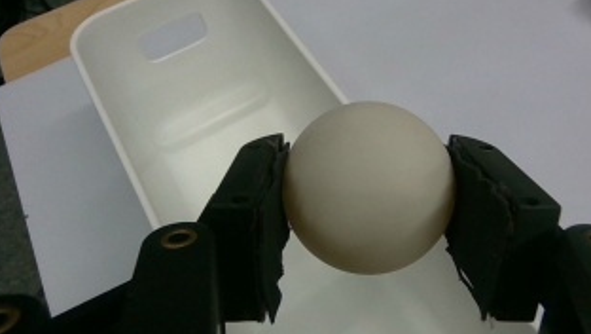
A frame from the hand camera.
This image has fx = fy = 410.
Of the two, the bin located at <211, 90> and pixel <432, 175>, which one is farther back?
bin located at <211, 90>
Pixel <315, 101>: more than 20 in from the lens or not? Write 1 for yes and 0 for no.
0
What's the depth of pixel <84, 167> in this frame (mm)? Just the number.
296
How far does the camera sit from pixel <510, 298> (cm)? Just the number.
7.6
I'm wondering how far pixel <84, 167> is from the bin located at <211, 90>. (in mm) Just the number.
103
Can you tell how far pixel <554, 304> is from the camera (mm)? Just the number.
69
